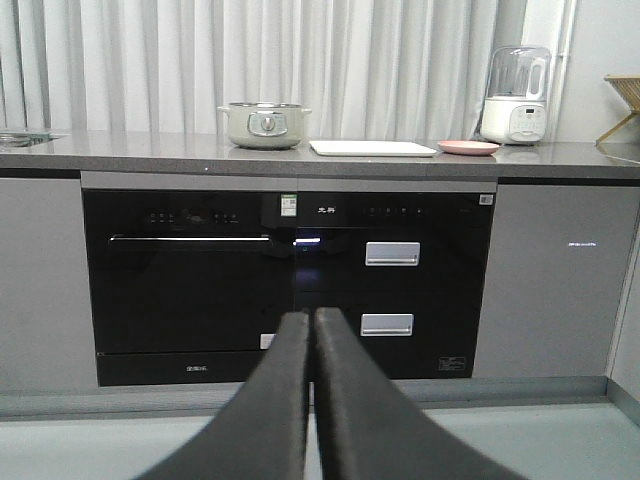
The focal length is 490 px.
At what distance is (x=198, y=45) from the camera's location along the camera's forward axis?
1.896 m

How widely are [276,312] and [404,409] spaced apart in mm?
1448

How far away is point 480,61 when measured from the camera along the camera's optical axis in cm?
192.4

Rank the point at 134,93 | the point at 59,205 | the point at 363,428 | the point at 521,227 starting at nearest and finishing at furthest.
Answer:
the point at 363,428 → the point at 59,205 → the point at 521,227 → the point at 134,93

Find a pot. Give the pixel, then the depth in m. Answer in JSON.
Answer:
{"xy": [263, 124], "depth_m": 1.535}

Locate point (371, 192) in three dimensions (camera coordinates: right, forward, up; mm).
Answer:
(186, 1402, 80)

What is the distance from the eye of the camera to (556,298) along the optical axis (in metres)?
1.547

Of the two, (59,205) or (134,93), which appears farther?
(134,93)

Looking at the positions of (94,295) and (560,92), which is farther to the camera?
(560,92)

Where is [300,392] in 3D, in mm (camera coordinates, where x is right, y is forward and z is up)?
(-1, 82, -28)

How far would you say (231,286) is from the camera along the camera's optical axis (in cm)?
145.0

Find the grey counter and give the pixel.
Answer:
(151, 156)

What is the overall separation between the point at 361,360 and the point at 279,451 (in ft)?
0.099

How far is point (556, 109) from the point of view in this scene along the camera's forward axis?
6.534 feet

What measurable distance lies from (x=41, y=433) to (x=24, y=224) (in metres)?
0.646

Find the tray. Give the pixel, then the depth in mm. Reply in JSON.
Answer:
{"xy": [372, 149], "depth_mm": 1656}

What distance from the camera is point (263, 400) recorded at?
78mm

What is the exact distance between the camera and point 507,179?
142.4 centimetres

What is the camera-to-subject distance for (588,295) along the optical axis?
5.094ft

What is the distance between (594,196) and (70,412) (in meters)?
1.718
